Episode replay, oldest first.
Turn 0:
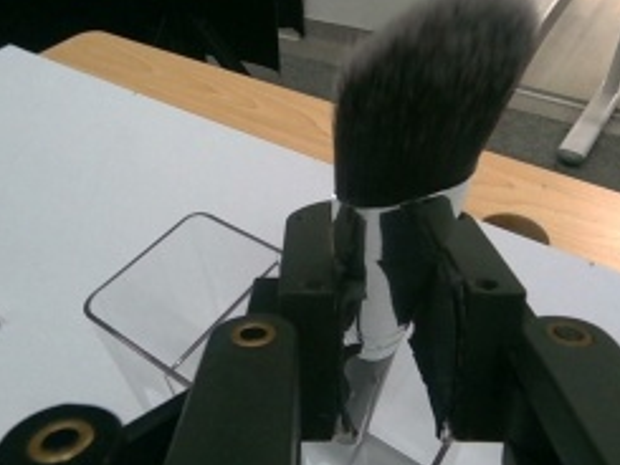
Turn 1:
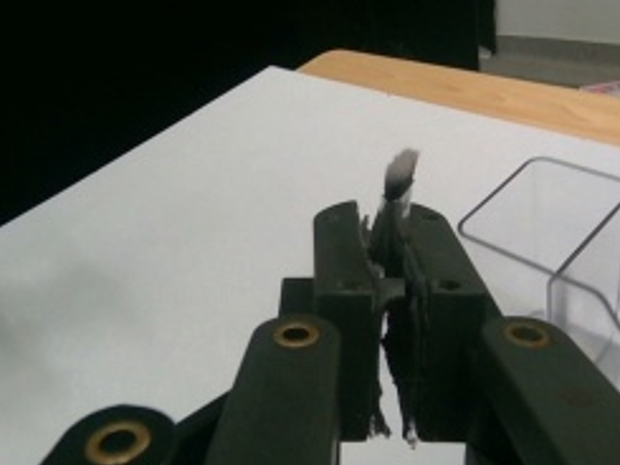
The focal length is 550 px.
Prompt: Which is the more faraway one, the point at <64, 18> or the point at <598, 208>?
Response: The point at <64, 18>.

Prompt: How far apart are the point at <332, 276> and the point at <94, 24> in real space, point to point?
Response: 1.156 meters.

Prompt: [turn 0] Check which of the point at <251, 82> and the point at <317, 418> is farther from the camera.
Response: The point at <251, 82>.

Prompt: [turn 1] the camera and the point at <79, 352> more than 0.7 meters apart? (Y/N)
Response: N.

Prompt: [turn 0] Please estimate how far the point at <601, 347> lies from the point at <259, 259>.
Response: 0.157 meters.

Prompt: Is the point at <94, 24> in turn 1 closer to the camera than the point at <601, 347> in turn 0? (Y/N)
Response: N.

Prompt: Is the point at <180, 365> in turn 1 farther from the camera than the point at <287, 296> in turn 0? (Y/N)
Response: Y.

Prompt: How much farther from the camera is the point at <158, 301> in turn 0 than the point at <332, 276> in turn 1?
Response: 0.138 meters.

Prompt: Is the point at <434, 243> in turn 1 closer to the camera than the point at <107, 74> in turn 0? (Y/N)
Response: Y.

